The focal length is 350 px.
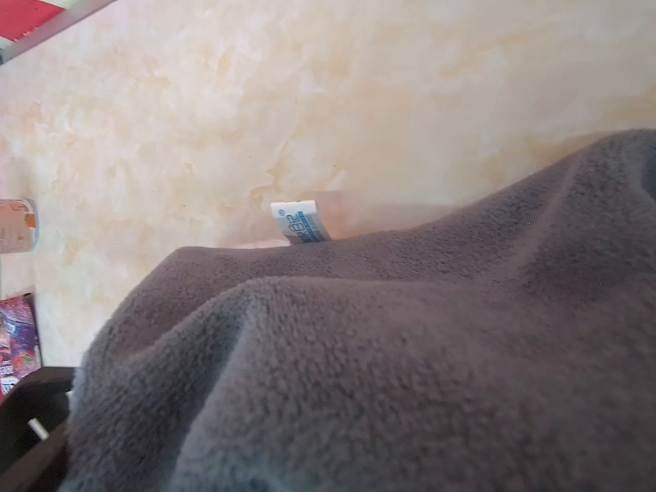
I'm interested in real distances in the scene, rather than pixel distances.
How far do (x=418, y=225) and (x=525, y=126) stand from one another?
64 millimetres

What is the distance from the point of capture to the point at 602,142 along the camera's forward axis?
164mm

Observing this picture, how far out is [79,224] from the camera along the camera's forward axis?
1.192 ft

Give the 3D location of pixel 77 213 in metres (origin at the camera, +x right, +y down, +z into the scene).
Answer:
(-0.296, -0.035, 0.365)

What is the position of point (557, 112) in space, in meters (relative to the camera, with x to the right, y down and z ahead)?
(0.100, -0.057, 0.178)

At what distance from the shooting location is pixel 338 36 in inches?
8.58

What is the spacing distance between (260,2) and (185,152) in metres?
0.121

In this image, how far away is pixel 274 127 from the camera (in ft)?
0.793

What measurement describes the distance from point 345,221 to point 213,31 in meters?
0.179

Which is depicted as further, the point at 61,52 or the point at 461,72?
the point at 61,52

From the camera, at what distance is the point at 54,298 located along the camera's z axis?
401 millimetres

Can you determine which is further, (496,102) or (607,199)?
(496,102)

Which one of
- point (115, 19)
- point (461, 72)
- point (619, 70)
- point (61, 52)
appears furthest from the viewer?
point (61, 52)

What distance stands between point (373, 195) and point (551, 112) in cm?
8.7

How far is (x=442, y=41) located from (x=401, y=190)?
0.243 ft

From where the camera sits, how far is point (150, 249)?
0.308m

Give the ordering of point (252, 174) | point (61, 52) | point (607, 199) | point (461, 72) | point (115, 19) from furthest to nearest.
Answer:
point (61, 52), point (115, 19), point (252, 174), point (461, 72), point (607, 199)

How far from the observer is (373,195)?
0.708 ft

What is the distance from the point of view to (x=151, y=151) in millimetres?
299

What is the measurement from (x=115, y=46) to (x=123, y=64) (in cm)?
2.5

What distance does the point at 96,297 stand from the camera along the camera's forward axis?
14.00 inches

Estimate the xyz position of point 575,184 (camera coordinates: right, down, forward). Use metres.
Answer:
(0.094, -0.023, 0.157)

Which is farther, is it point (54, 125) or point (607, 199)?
point (54, 125)
